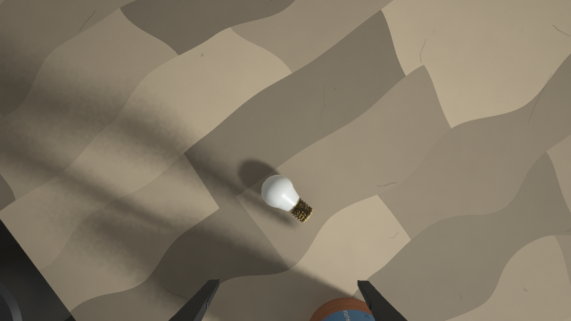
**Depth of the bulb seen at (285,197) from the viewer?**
0.171 m

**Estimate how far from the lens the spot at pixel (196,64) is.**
0.189 m

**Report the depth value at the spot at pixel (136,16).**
0.187 m

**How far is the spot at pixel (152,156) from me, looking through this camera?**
0.193 m

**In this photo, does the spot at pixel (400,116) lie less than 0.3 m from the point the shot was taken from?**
yes

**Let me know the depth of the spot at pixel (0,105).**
0.193 m

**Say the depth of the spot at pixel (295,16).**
0.185 m

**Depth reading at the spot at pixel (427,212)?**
0.192 m

